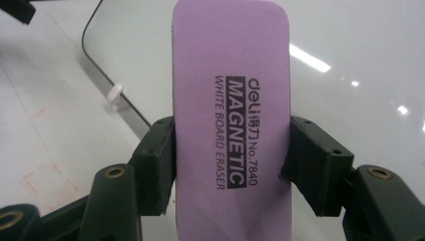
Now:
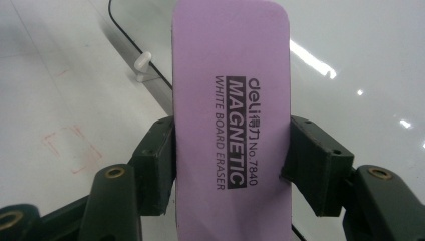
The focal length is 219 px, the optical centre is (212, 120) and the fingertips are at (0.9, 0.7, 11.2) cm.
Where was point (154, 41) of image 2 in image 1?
[126, 70]
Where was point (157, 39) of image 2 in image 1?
[130, 67]
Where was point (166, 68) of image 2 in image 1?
[137, 98]
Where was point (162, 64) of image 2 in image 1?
[133, 94]
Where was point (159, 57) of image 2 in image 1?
[131, 87]
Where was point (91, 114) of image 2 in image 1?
[68, 150]
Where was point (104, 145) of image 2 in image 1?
[80, 178]
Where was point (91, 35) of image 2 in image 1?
[68, 70]
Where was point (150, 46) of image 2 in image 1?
[122, 76]
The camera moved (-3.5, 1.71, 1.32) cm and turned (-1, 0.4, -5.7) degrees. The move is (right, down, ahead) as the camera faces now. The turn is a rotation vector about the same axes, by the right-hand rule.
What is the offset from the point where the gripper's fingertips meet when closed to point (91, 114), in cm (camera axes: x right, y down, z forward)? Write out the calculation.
Same point in image 1: (68, 150)
Lens distortion: small
Corrected for the turn = (68, 150) rotated by (1, -0.4, 5.7) degrees = (64, 132)
Shift in x = 64 - 91 = -27 px
Pixels from centre = 64 - 212 = -148 px
Depth = (focal length * move right - pixels from centre * move ahead) / shift = (219 * (-3.5) - (-148) * 1.32) / (-27) = (-766.5 - (-195.36)) / (-27) = -571.14 / (-27) = 21.2 cm
Right of the camera = (x - centre x) * depth / focal length = (91 - 212) * 21.2 / 219 = -11.7 cm
Down from the camera = (y - centre y) * depth / focal length = (114 - 120) * 21.2 / 219 = -0.6 cm
From the fingertips = (right, down, depth) - fingertips = (-11.7, -0.6, 21.2) - (0.9, 0.7, 11.2) = (-12.6, -1.3, 10.0) cm
Between the fingers? no
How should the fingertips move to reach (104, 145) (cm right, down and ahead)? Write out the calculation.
Same point in image 1: (80, 178)
Lens distortion: small
Corrected for the turn = (80, 178) rotated by (1, -0.4, 5.7) degrees = (74, 161)
Shift in x = 74 - 104 = -30 px
Pixels from centre = 74 - 212 = -138 px
Depth = (focal length * move right - pixels from centre * move ahead) / shift = (219 * (-3.5) - (-138) * 1.32) / (-30) = (-766.5 - (-182.16)) / (-30) = -584.34 / (-30) = 19.5 cm
Right of the camera = (x - centre x) * depth / focal length = (104 - 212) * 19.5 / 219 = -9.6 cm
Down from the camera = (y - centre y) * depth / focal length = (145 - 120) * 19.5 / 219 = 2.2 cm
From the fingertips = (right, down, depth) - fingertips = (-9.6, 2.2, 19.5) - (0.9, 0.7, 11.2) = (-10.5, 1.5, 8.3) cm
Between the fingers? no
